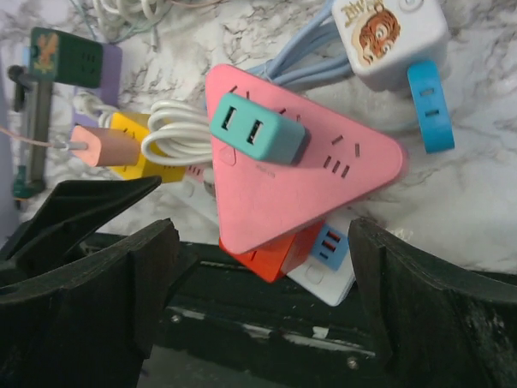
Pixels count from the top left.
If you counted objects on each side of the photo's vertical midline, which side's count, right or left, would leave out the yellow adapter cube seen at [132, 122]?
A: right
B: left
A
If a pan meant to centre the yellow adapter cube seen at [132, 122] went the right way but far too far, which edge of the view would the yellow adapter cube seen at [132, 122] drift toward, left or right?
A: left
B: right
B
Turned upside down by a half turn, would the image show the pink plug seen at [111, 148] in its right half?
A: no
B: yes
B
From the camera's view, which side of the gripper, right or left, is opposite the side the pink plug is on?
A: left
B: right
B
